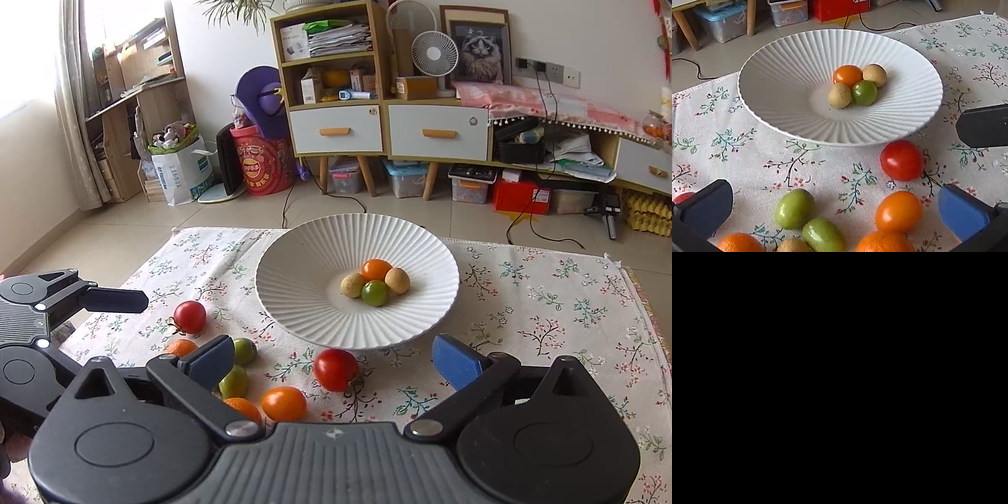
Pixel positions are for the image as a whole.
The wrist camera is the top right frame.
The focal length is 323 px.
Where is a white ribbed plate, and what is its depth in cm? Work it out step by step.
Pixel: (776, 78)
Edges: (738, 83), (942, 92)
Apparent size = √((942 − 738)² + (92 − 83)²) = 204 px
True size ≈ 20.3 cm
Distance = focal length × true size ÷ apparent size = 323 × 20.3 ÷ 204 = 32.1 cm
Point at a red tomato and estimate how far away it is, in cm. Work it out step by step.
Pixel: (901, 160)
Edges: (880, 166), (923, 157)
Apparent size = √((923 − 880)² + (166 − 157)²) = 44 px
True size ≈ 3.6 cm
Distance = focal length × true size ÷ apparent size = 323 × 3.6 ÷ 44 = 26.4 cm
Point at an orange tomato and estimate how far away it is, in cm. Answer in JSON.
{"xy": [897, 210], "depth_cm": 22.3}
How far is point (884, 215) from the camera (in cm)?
22.4
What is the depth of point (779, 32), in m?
1.206
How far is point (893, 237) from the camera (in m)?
0.195
